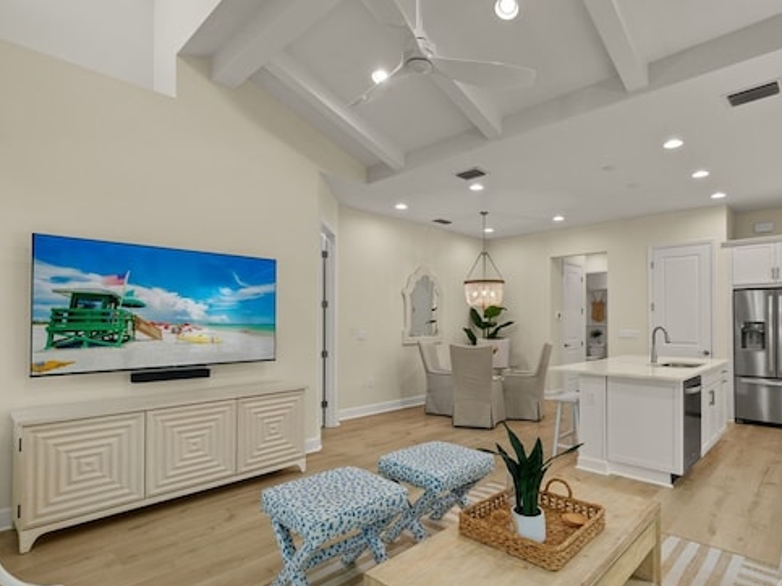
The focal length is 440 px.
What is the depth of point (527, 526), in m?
1.55
